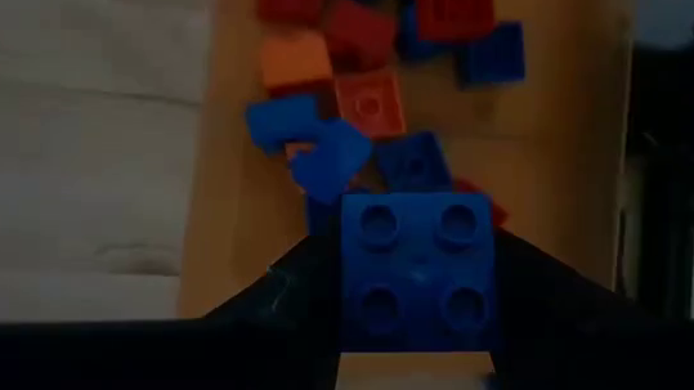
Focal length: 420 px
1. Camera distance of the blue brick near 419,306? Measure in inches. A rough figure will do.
The depth is 3 in.
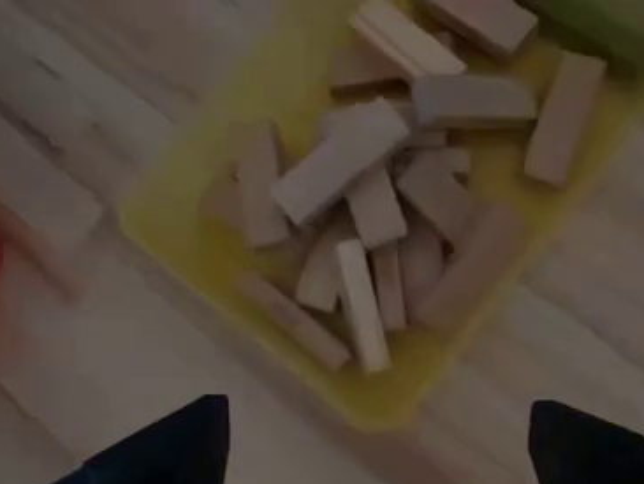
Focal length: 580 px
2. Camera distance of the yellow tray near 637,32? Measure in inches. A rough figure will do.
The depth is 11 in.
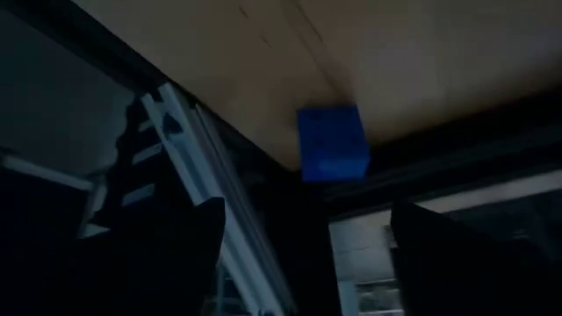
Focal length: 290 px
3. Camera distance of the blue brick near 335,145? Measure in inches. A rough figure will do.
The depth is 5 in.
